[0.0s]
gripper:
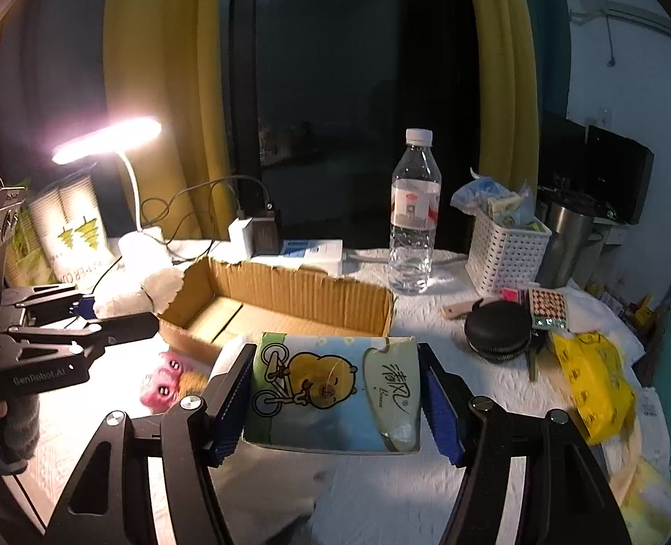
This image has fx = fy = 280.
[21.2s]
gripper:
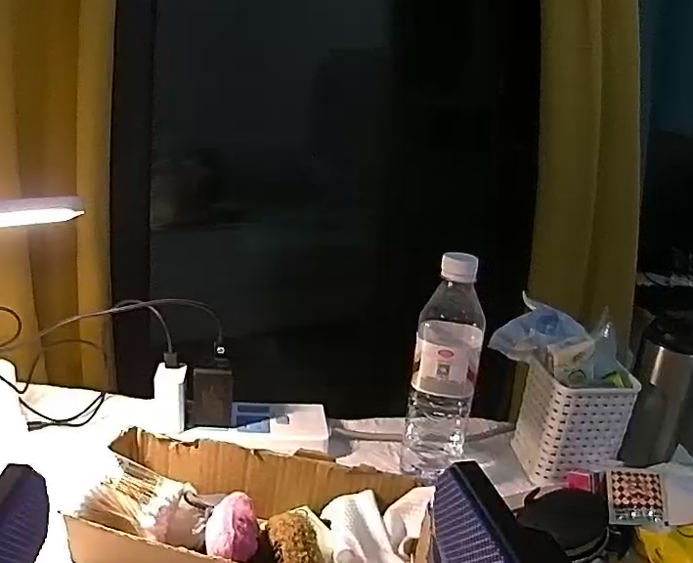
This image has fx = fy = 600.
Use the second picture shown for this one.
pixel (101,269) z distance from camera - 73.4 cm
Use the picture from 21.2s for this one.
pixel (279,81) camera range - 95.9 cm
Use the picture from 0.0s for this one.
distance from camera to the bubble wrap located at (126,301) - 14.7 cm
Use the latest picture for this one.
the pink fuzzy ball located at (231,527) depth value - 37.1 cm
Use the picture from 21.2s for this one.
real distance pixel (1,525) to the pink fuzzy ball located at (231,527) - 31.0 cm
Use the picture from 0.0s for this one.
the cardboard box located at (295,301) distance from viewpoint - 34.6 cm
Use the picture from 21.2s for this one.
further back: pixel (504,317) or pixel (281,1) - pixel (504,317)
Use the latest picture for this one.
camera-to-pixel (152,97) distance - 88.1 cm
